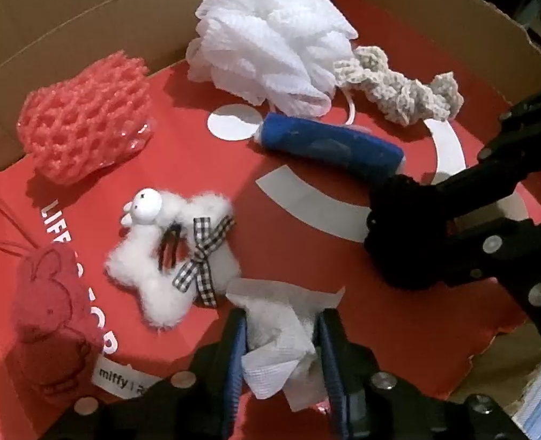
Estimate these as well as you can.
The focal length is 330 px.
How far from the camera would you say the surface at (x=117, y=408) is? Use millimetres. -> 67
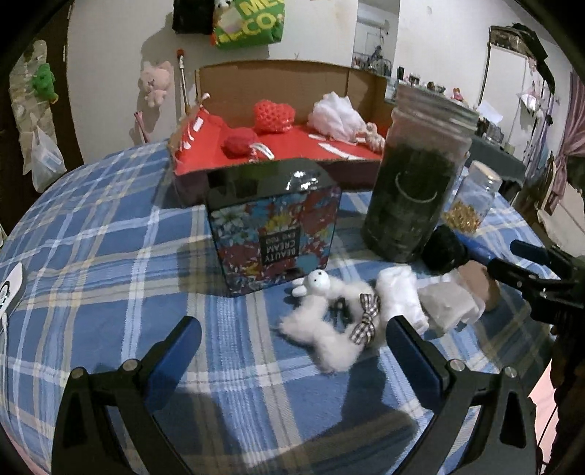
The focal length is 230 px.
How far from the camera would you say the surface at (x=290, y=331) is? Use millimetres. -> 114
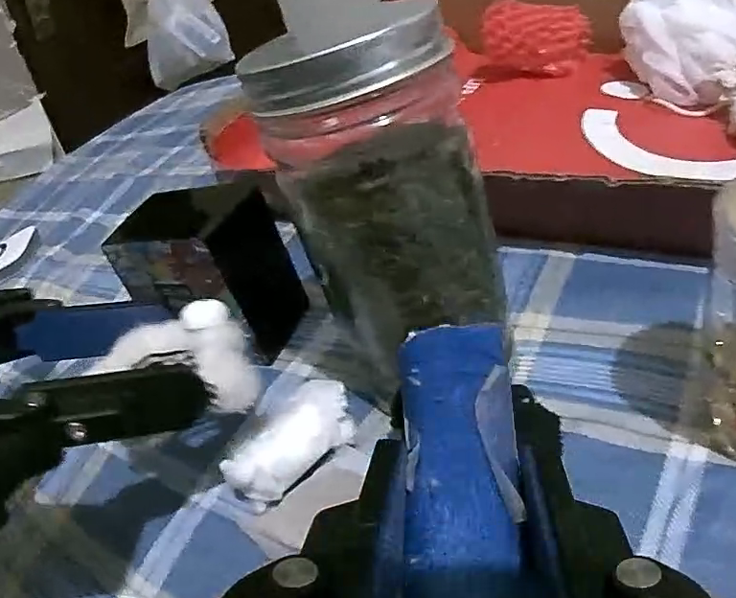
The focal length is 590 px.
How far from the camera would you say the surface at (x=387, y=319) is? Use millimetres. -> 171
